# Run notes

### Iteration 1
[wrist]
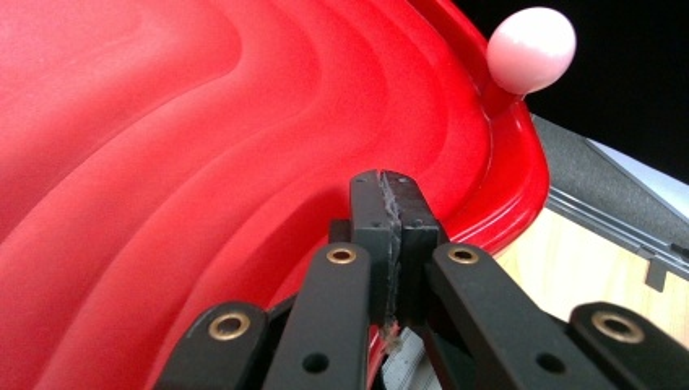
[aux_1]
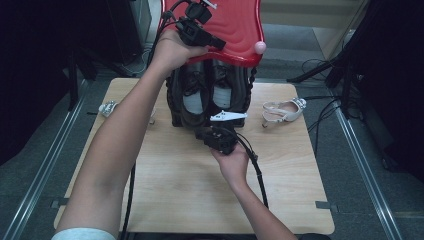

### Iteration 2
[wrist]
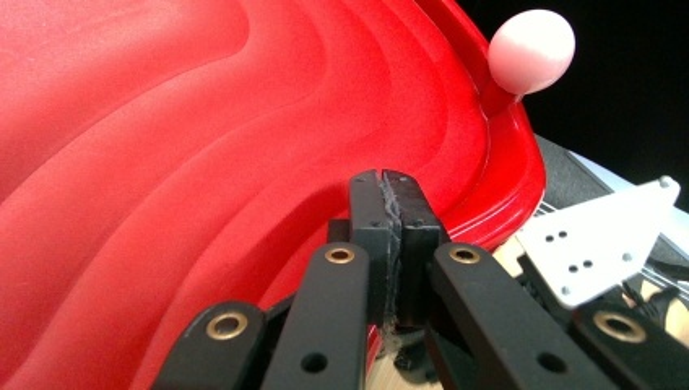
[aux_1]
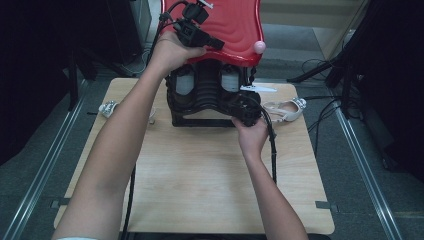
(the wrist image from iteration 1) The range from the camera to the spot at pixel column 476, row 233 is 4.7 in.
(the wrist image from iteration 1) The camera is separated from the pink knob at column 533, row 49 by 5.2 in.
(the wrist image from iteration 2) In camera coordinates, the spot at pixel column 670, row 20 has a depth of 29.7 in.
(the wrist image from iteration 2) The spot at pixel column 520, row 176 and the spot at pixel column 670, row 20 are 37.8 in apart.
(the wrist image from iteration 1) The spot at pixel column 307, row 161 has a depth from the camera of 4.9 in.
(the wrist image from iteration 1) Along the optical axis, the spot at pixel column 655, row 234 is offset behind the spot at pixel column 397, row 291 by 43.1 in.
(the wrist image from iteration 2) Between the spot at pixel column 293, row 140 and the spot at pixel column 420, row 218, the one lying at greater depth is the spot at pixel column 293, row 140.
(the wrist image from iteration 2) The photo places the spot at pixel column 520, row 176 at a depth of 5.3 in.
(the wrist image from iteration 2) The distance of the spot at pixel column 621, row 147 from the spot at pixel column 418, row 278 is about 51.0 in.
